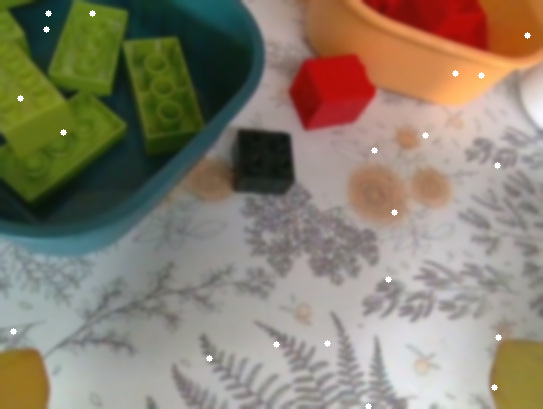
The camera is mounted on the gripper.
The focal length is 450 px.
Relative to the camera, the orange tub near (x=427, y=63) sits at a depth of 27.9 centimeters.
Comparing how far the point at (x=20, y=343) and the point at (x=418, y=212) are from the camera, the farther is the point at (x=418, y=212).
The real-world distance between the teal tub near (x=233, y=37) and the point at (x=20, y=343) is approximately 18.2 centimeters.
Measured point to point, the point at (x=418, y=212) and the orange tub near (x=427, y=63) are 9.3 centimeters apart.
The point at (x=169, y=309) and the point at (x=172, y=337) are 1.4 centimeters apart.
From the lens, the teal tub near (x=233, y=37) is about 23.5 centimeters away.
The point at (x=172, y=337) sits 21.9 centimeters from the camera.
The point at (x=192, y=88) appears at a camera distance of 24.7 centimeters.
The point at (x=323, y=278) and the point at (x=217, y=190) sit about 7.8 centimeters from each other.
